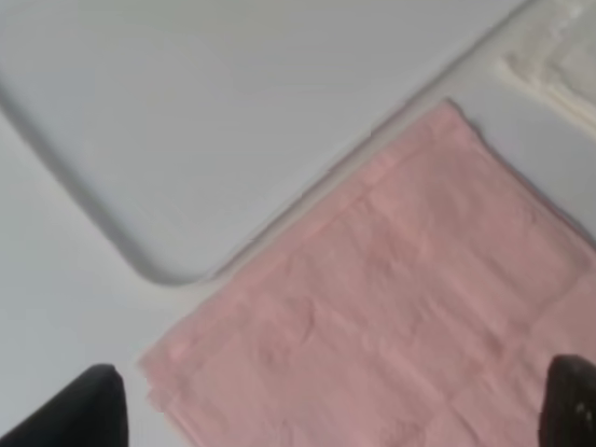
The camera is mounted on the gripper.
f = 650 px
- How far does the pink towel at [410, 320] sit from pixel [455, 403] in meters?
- Approx. 0.05 m
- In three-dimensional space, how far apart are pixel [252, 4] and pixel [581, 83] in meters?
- Approx. 0.22 m
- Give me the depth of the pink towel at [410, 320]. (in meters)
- Approx. 0.38 m
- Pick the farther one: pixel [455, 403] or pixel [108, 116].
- Pixel [108, 116]
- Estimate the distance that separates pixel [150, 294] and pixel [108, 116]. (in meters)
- Approx. 0.12 m
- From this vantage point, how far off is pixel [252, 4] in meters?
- Approx. 0.45 m
